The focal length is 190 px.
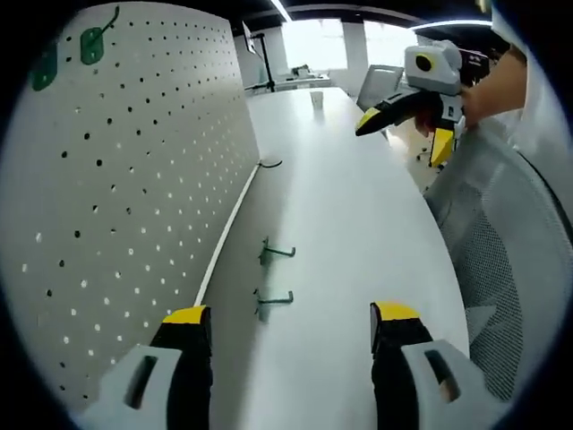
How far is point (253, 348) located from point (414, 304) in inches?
7.69

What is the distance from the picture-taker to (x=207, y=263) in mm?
245

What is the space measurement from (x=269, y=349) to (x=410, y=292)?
180mm

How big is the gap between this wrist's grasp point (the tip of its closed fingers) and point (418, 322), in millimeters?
88

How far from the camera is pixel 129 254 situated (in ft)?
0.392

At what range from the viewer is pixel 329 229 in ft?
0.912

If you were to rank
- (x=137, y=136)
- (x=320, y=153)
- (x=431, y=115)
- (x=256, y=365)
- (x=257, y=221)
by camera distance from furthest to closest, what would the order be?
1. (x=320, y=153)
2. (x=257, y=221)
3. (x=431, y=115)
4. (x=256, y=365)
5. (x=137, y=136)

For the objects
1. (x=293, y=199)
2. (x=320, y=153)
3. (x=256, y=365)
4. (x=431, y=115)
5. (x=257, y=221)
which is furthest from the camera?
(x=320, y=153)

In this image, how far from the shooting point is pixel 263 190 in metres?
0.373

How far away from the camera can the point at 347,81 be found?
422.9cm

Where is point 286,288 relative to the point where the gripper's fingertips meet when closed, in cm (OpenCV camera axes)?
(-0.1, 3.4, 9.8)

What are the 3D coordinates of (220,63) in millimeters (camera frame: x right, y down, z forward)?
(-118, -270, 229)

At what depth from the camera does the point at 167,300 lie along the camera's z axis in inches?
6.33

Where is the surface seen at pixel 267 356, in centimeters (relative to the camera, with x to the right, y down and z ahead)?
(-2.3, 14.7, 16.4)

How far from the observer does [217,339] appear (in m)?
0.179

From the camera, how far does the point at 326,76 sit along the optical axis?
2.890m

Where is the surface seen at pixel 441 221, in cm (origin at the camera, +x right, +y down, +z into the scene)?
(28.5, 0.5, 26.8)

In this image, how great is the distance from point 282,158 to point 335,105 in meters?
0.643

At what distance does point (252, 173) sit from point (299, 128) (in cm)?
31.1

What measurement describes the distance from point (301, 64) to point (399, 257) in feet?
18.461

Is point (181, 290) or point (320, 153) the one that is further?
point (320, 153)

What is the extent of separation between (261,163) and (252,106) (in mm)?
935

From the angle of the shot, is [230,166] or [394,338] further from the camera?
[230,166]

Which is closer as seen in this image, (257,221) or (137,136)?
(137,136)

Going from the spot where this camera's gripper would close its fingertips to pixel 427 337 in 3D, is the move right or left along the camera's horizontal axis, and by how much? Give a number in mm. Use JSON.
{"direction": "right", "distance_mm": 65}

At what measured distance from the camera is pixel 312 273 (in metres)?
0.232

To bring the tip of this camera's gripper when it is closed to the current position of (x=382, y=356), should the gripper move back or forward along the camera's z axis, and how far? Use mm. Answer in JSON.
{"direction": "back", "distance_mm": 69}
